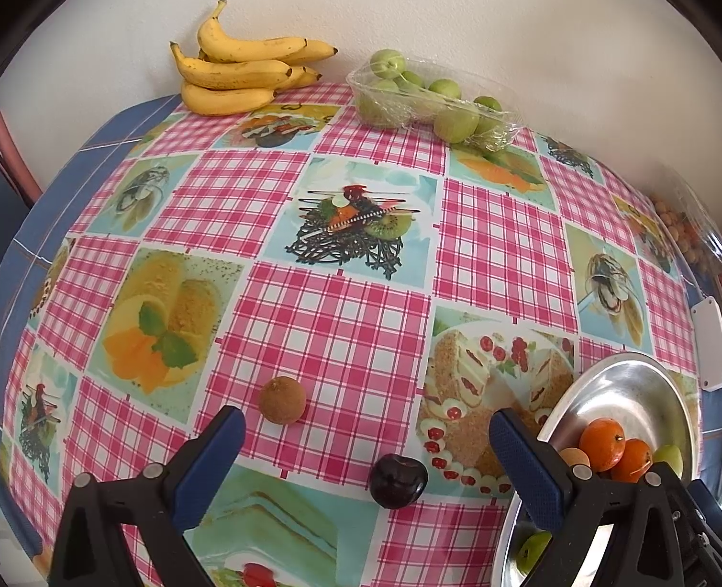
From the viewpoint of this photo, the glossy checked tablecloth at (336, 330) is 0.175m away.
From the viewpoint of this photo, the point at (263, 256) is 0.199m away.
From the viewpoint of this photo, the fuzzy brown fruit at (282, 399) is 0.134m away.
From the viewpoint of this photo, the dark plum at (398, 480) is 0.117m away.
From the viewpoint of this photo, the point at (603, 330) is 0.181m away.
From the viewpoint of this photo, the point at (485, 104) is 0.275m away.
